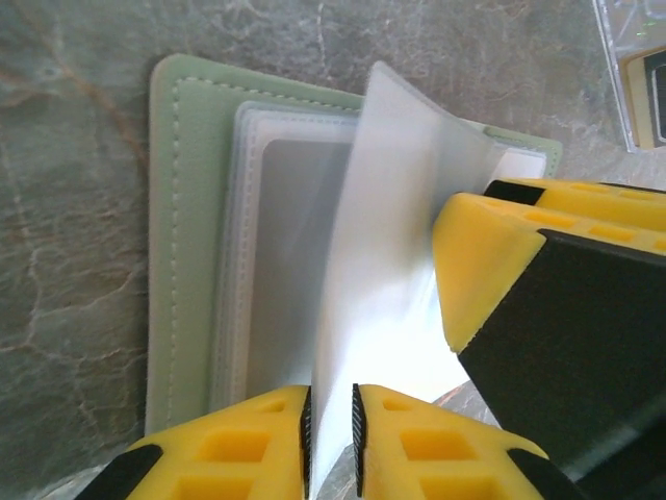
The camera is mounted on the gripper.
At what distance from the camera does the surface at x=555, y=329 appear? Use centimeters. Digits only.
8.0
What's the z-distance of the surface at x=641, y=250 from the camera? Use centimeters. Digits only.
7.5
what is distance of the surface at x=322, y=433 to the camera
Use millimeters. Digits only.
114
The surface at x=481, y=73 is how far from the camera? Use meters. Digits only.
0.121
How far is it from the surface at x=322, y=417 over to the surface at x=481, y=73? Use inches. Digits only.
4.3
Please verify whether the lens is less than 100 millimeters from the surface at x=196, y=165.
yes
